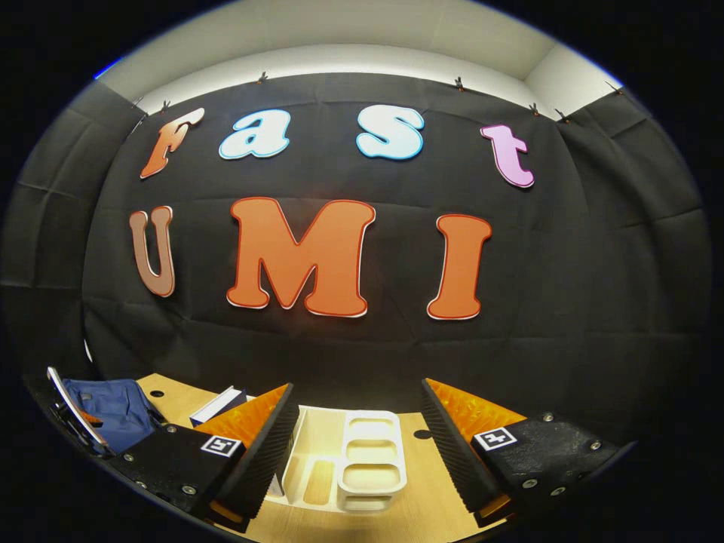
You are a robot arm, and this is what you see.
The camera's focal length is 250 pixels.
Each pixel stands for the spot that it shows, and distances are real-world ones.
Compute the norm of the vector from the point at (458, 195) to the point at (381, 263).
30.9cm

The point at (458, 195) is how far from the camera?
60.2cm

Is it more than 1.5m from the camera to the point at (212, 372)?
no

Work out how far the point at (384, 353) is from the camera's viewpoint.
61.7cm

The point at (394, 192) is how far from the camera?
59.5cm

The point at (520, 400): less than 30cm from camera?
no

